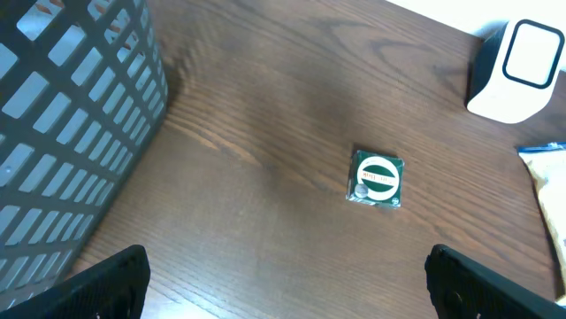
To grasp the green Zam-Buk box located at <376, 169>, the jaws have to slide right.
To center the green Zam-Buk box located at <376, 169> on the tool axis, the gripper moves 11.6 centimeters to the right and 10.0 centimeters down.
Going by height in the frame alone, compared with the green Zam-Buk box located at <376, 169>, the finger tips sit lower.
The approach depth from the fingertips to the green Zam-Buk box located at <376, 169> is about 25.3 centimeters.
